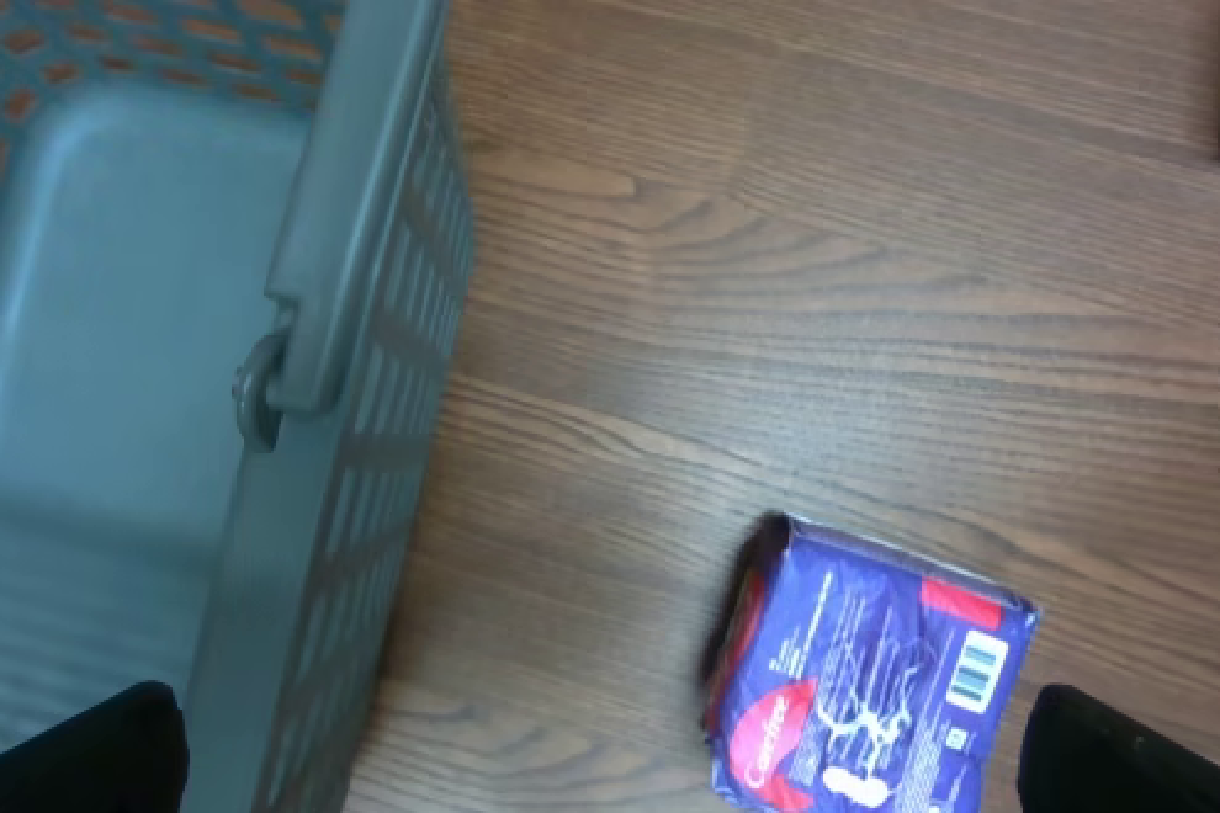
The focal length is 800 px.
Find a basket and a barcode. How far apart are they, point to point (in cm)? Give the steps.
Basket: at (97, 168), depth ≈ 41.8 cm
Barcode: at (984, 654), depth ≈ 34.7 cm
Difference across the image ≈ 49.2 cm
Depth difference = 41.8 − 34.7 = 7.1 cm
Distance = √(difference across the image² + depth difference²) = √(49.2² + 7.1²) = 49.7 cm
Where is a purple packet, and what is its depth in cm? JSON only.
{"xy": [878, 641], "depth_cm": 34.7}
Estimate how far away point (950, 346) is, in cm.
40.8
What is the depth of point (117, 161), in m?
0.42
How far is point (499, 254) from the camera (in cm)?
41.8
